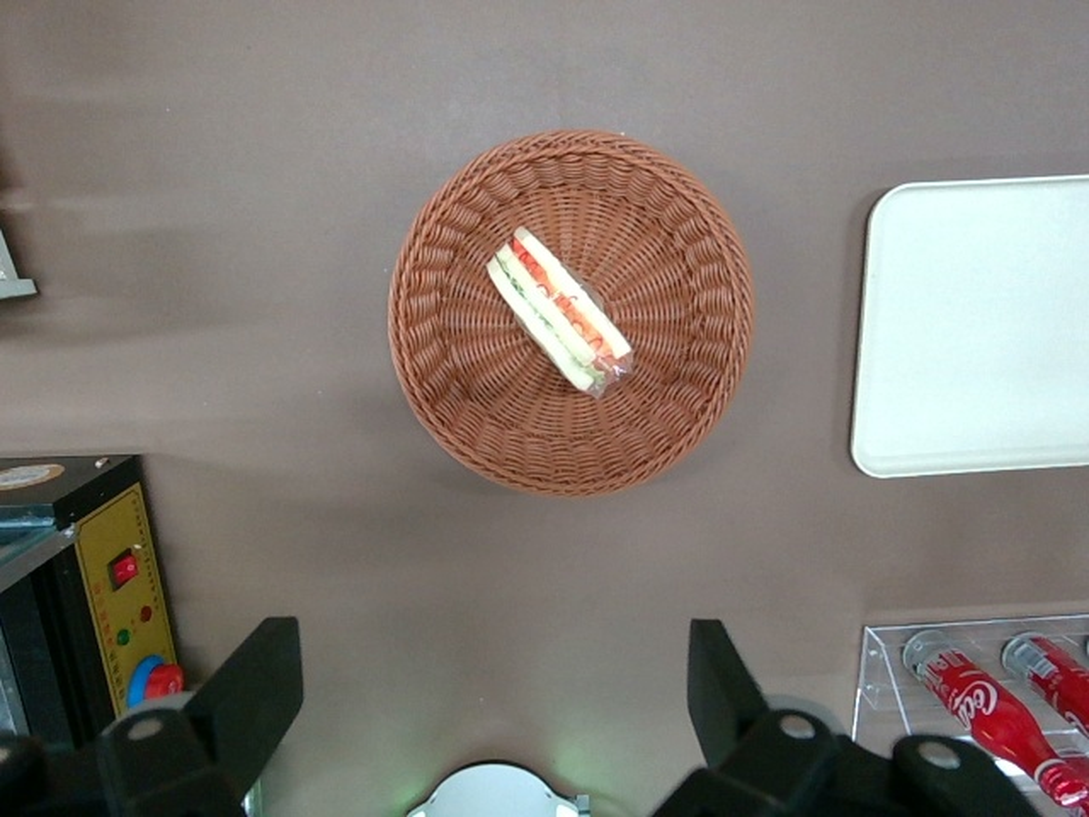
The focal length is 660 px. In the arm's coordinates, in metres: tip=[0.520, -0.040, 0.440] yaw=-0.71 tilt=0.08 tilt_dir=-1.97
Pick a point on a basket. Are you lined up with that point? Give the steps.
Basket: at (458, 392)
Going straight down, the gripper lands at: (519, 359)
Offset right in the image ≈ -0.054 m
Offset up in the image ≈ -0.026 m
Image right, in the arm's axes = (cos(yaw), sin(yaw)) = (cos(-0.71), sin(-0.71)) = (0.758, -0.652)
Image up, in the arm's axes = (-sin(yaw), cos(yaw)) = (0.652, 0.758)
Move = offset right × image right + offset up × image up = -0.054 × (0.758, -0.652) + (-0.026) × (0.652, 0.758) = (-0.058, 0.016) m
New position = tip + move = (0.520, -0.040) + (-0.058, 0.016) = (0.462, -0.024) m
Distance to move = √((-0.058)² + 0.016²) = 0.060 m
Lined up (within 0.02 m)? 0.060 ≥ 0.02, so no
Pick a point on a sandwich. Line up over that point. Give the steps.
Sandwich: at (560, 312)
Going straight down, the gripper lands at: (519, 359)
Offset right in the image ≈ 0.033 m
Offset up in the image ≈ 0.048 m
Image right, in the arm's axes = (cos(yaw), sin(yaw)) = (cos(-0.71), sin(-0.71)) = (0.758, -0.652)
Image up, in the arm's axes = (-sin(yaw), cos(yaw)) = (0.652, 0.758)
Move = offset right × image right + offset up × image up = 0.033 × (0.758, -0.652) + 0.048 × (0.652, 0.758) = (0.056, 0.015) m
New position = tip + move = (0.520, -0.040) + (0.056, 0.015) = (0.576, -0.025) m
Distance to move = √(0.056² + 0.015²) = 0.058 m
Already lined up (within 0.02 m)? 0.058 ≥ 0.02, so no
